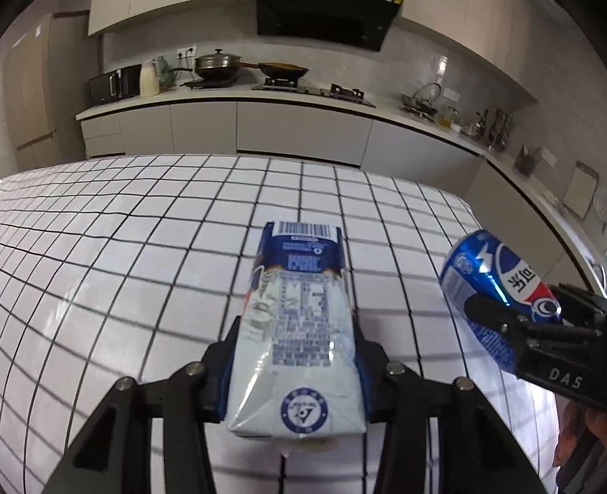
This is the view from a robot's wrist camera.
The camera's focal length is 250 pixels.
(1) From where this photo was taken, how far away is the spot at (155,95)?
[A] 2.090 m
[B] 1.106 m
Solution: [B] 1.106 m
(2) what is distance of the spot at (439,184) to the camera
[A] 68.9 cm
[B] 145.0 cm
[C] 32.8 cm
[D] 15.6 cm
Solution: [B] 145.0 cm
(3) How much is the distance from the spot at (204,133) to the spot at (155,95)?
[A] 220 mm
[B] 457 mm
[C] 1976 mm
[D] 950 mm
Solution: [B] 457 mm
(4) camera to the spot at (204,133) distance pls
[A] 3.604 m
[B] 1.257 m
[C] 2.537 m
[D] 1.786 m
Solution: [B] 1.257 m
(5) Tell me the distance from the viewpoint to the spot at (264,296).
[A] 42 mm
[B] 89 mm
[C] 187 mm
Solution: [B] 89 mm
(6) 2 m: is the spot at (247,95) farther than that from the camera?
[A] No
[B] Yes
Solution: [A] No
